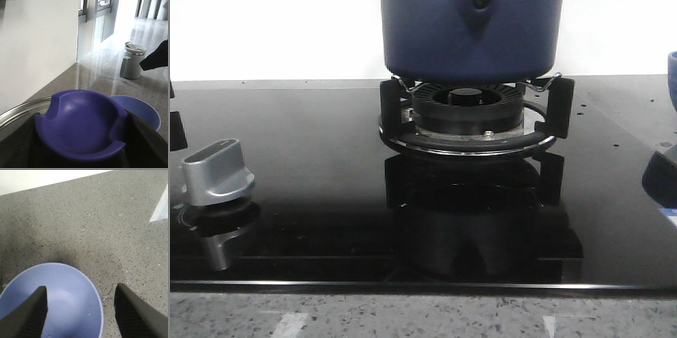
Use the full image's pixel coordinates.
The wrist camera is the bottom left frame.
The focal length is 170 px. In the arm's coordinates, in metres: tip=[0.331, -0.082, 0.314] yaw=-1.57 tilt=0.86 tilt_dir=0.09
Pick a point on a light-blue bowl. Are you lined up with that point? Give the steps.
Light-blue bowl: pixel (70, 285)
Where the gripper would land if it went straight down: (94, 320)
Offset right in the image: about -0.040 m
Offset up in the image: about 0.063 m
Image right, in the arm's axes = (cos(yaw), sin(yaw)) = (cos(-1.57), sin(-1.57)) = (0.001, -1.000)
Image up, in the arm's axes = (-sin(yaw), cos(yaw)) = (1.000, 0.001)
Move = offset right * image right + offset up * image up = -0.040 * (0.001, -1.000) + 0.063 * (1.000, 0.001) = (0.063, 0.040) m
Goal = tip + move = (0.331, -0.082) + (0.063, 0.040) = (0.394, -0.042) m
Distance to move = sqrt(0.063^2 + 0.040^2) = 0.075 m
Lined up (within 0.02 m)? 0.075 >= 0.02, so no
